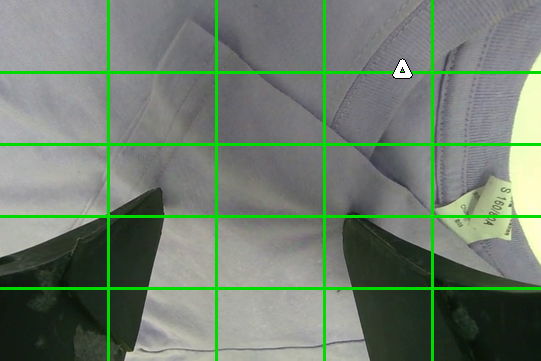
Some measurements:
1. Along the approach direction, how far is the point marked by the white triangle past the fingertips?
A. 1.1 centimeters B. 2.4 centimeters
B
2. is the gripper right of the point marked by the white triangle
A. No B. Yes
A
